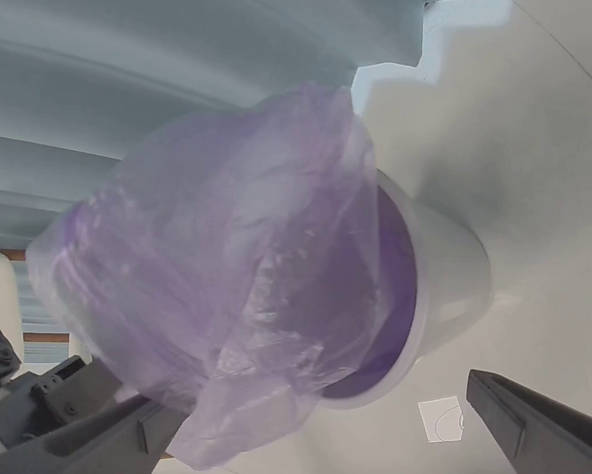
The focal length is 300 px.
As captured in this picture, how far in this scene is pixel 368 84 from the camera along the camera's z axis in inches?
21.36

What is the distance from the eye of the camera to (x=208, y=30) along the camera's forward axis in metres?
0.391

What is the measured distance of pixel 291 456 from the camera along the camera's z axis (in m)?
0.642

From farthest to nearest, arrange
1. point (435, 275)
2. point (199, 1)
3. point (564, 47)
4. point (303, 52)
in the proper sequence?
point (303, 52)
point (199, 1)
point (564, 47)
point (435, 275)

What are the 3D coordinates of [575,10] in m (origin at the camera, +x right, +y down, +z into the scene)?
(0.376, -0.322, 0.239)

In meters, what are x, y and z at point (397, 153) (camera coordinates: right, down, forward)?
(0.173, -0.144, 0.485)

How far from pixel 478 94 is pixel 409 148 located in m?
0.142

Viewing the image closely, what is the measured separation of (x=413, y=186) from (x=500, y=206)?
0.146m

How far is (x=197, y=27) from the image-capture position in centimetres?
38.2

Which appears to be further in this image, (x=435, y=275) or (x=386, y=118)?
(x=386, y=118)

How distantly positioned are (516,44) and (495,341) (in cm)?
42.9

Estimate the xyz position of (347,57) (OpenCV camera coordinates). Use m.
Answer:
(0.093, -0.356, 0.532)

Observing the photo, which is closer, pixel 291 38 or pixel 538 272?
pixel 538 272

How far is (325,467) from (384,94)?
778 millimetres

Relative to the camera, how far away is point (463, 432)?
342 mm

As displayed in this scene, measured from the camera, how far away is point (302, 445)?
61.5 centimetres

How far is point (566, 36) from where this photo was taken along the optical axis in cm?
25.6

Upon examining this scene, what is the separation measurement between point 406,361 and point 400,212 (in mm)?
108

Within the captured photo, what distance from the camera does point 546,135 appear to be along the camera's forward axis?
0.957 feet

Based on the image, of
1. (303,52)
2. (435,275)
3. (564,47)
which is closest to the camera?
(435,275)

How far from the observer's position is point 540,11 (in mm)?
280

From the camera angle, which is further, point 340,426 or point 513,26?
point 340,426

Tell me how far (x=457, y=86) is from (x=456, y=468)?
1.950ft
